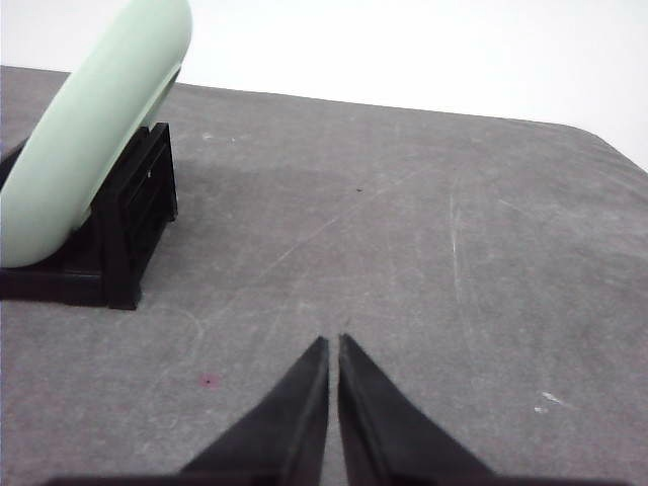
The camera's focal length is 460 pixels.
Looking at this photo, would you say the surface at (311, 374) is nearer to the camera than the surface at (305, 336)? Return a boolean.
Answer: true
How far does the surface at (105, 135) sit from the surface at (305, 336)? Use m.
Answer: 0.156 m
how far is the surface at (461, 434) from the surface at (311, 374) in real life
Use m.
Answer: 0.171 m
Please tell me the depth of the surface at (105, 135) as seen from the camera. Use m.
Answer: 0.211 m
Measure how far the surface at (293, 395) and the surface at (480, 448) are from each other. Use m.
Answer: 0.181 m
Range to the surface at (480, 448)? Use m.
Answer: 0.233 m
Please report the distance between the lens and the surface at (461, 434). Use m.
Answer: 0.238 m
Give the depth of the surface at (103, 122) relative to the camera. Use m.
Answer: 0.206 m
